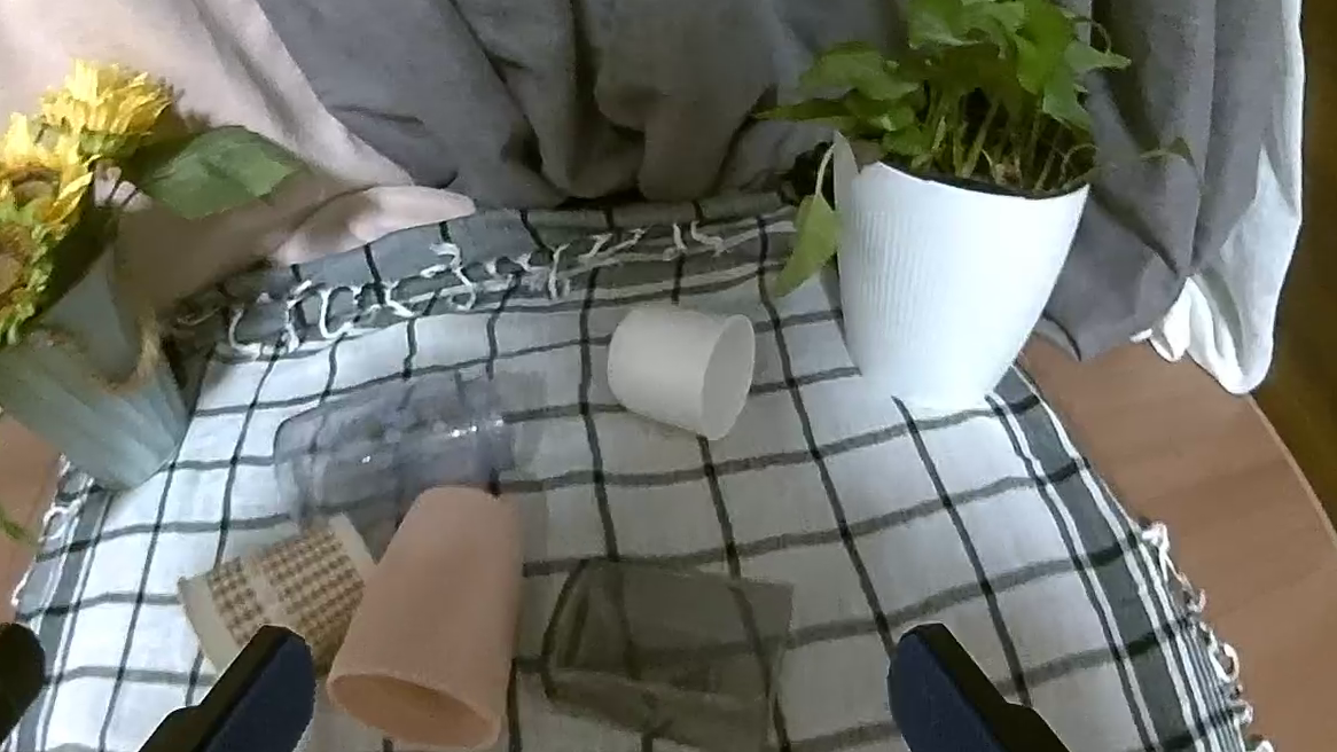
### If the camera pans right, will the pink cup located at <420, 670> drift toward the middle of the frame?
No

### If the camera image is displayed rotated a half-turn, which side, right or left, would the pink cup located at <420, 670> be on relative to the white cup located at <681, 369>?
Right

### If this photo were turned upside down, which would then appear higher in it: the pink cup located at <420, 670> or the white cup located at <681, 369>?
The pink cup

